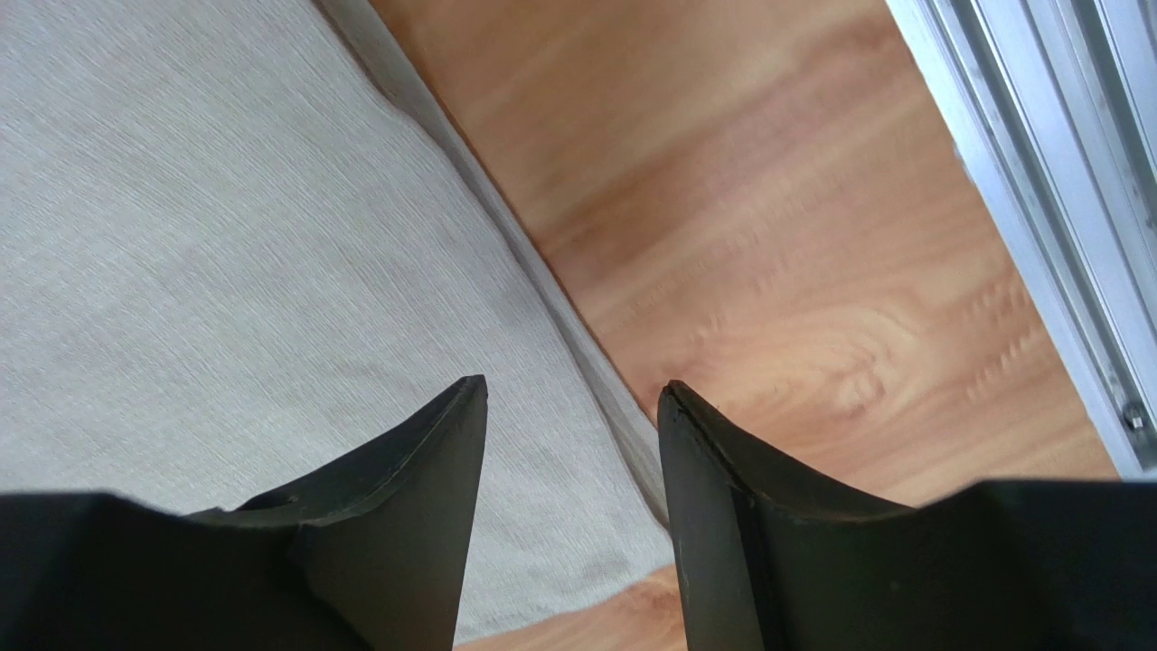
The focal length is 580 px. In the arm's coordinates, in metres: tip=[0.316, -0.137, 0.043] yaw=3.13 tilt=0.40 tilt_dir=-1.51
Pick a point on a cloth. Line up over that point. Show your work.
Cloth: pixel (263, 281)
Spot straight below the gripper: (572, 339)
Offset right in the image: about -0.089 m
Offset up in the image: about 0.019 m
Image right, in the arm's axes = (cos(yaw), sin(yaw)) = (cos(3.13), sin(3.13)) = (-1.000, 0.012)
Image up, in the arm's axes = (-sin(yaw), cos(yaw)) = (-0.012, -1.000)
Move = offset right * image right + offset up * image up = -0.089 * (-1.000, 0.012) + 0.019 * (-0.012, -1.000) = (0.089, -0.020) m
Target = tip + move = (0.316, -0.137) + (0.089, -0.020) = (0.405, -0.157) m
Length of the move = sqrt(0.089^2 + (-0.020)^2) = 0.091 m
Lined up already (within 0.02 m)? 0.091 >= 0.02, so no
